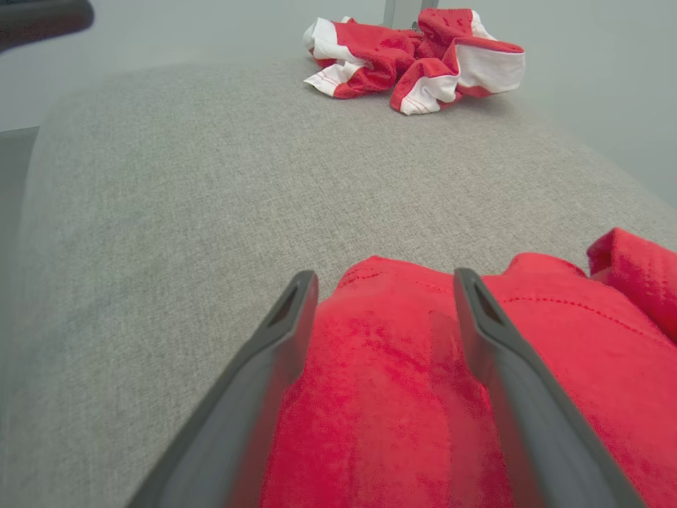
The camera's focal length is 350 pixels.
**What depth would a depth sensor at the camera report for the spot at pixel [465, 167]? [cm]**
24.9

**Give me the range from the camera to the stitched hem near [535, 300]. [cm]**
12.7

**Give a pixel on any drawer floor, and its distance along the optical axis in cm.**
no drawer floor in view

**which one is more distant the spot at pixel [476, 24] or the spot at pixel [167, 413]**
spot at pixel [476, 24]

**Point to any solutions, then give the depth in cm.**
no solutions in view

